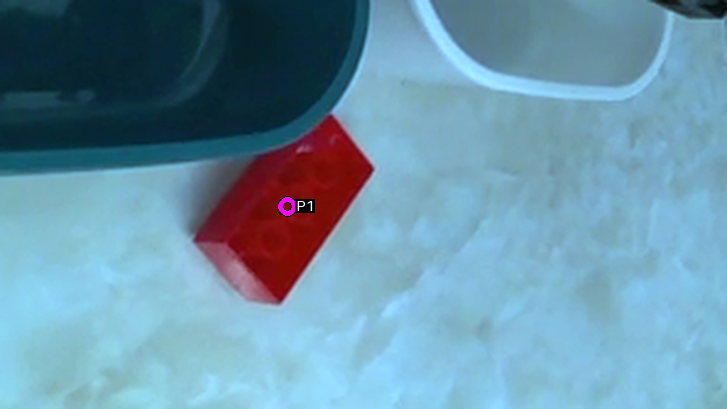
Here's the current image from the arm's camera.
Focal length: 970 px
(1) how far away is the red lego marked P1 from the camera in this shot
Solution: Its depth is about 12.9 inches.
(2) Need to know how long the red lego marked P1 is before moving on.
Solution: My estimate is 2.6 inches.
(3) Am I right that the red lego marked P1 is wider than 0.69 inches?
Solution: yes
